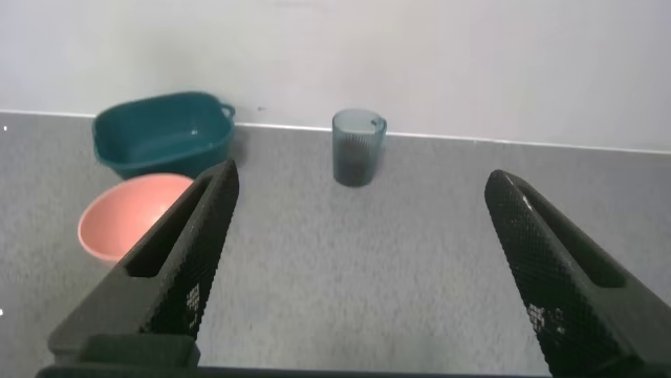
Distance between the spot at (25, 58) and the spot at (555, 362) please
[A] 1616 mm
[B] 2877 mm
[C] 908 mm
C
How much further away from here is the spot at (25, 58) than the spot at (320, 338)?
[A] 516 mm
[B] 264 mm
B
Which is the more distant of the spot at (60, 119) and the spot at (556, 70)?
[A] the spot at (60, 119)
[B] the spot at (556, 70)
A
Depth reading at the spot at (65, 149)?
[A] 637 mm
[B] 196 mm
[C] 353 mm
A
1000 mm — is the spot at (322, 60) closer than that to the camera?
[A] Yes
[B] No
A
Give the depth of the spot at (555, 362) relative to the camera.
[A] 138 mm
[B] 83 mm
B
